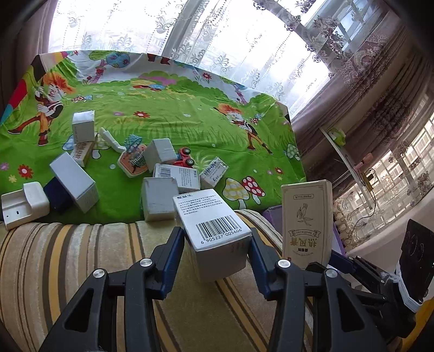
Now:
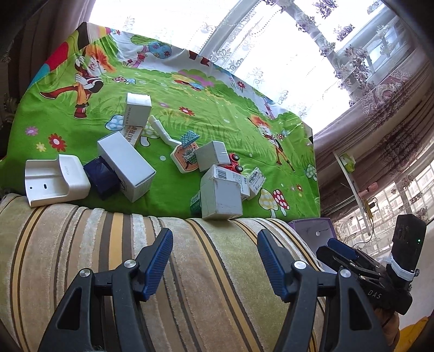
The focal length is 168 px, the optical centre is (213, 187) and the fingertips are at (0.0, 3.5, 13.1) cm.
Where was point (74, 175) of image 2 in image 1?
[36, 198]
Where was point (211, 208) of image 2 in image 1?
[146, 209]
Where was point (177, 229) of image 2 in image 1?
[112, 234]
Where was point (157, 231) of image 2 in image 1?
[92, 237]
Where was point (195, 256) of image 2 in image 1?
[119, 260]
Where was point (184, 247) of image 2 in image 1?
[111, 251]
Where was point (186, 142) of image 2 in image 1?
[129, 147]
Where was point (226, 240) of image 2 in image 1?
[159, 241]
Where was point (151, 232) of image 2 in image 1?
[86, 239]
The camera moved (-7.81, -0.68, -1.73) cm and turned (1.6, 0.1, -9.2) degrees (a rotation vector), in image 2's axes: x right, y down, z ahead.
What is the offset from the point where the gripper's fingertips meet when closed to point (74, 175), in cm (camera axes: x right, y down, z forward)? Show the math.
Match in image 1: (36, 198)
Lens distortion: too large to triangulate
Depth ~ 13.7 cm
Right of the camera ~ -15.4 cm
Down from the camera ~ -1.3 cm
Offset = (right, down, depth) - fingertips = (-15.4, -1.3, 13.7) - (0.0, 3.5, 13.1) = (-15.4, -4.8, 0.6) cm
Between the fingers? no
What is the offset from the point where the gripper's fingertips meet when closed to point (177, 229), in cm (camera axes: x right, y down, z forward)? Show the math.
Match in image 1: (112, 234)
Lens distortion: too large to triangulate
Depth ~ 16.2 cm
Right of the camera ~ -3.6 cm
Down from the camera ~ 4.2 cm
Offset = (right, down, depth) - fingertips = (-3.6, 4.2, 16.2) - (0.0, 3.5, 13.1) = (-3.6, 0.7, 3.1) cm
Between the fingers? no
